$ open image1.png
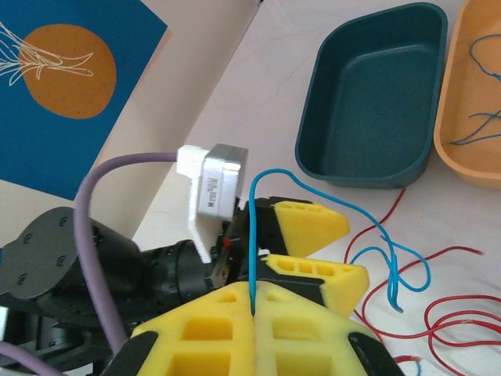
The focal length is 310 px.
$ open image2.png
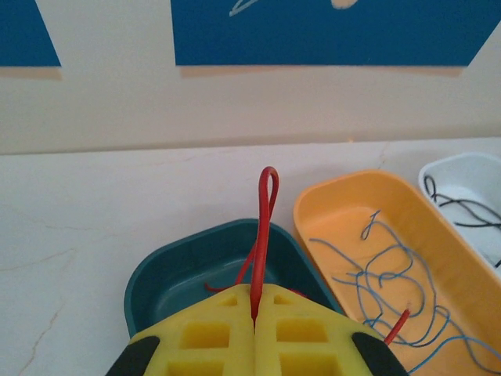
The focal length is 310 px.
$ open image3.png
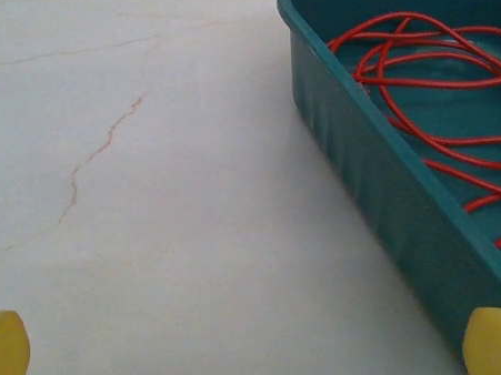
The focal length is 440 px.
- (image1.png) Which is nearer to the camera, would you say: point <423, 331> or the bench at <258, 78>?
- Point <423, 331>
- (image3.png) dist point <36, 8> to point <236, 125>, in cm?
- 21.3 cm
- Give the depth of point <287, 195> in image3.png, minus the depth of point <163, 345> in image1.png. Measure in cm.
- 14.4 cm
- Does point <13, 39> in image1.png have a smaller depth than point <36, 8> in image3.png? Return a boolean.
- False
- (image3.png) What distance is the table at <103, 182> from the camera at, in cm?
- 21.0 cm
